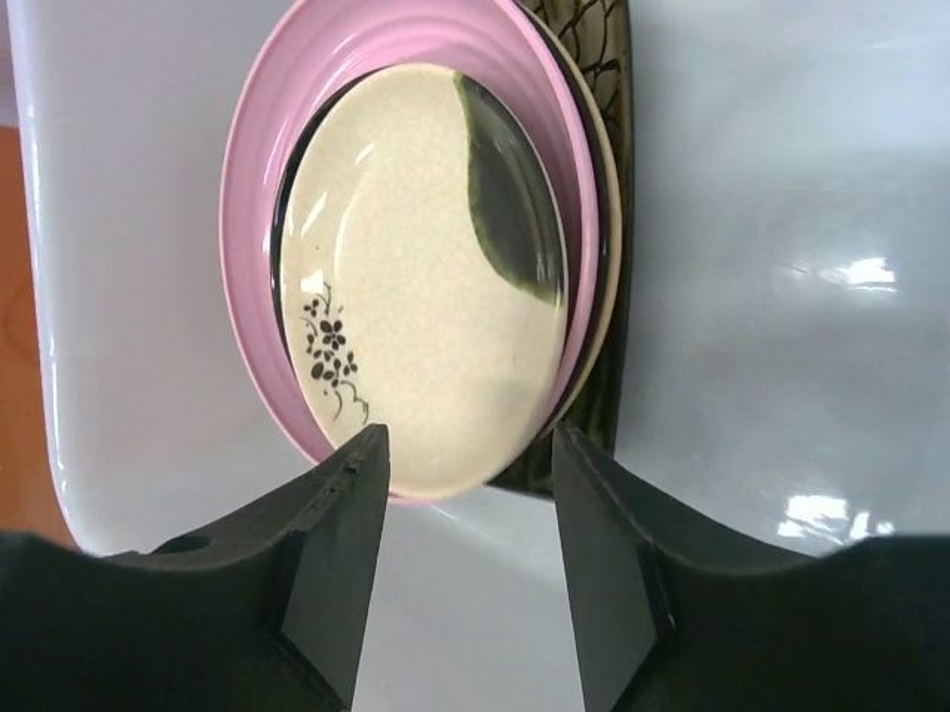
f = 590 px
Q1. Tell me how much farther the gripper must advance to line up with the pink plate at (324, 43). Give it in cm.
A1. 16.0 centimetres

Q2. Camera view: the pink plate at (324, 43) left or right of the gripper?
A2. left

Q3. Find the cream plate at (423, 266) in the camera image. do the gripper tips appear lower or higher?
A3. lower

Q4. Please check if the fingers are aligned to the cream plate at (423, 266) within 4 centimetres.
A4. yes

